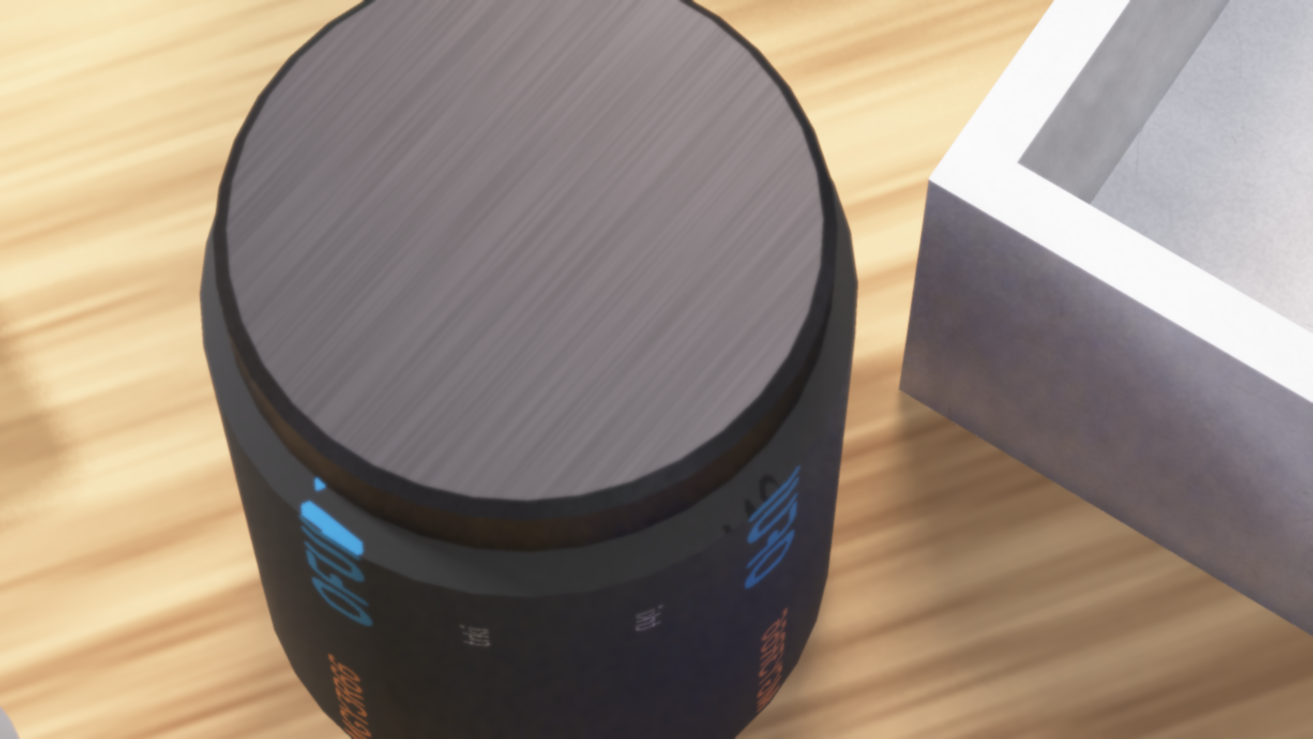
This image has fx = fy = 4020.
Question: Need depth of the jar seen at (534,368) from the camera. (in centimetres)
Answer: 52 cm

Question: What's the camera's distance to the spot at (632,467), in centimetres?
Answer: 51 cm

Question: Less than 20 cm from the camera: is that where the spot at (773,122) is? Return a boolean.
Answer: False

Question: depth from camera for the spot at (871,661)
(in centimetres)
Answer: 62 cm

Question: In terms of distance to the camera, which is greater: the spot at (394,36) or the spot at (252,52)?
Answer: The spot at (252,52)

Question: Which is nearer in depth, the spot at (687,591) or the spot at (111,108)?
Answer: The spot at (687,591)

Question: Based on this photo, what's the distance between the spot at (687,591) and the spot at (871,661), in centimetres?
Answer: 9 cm

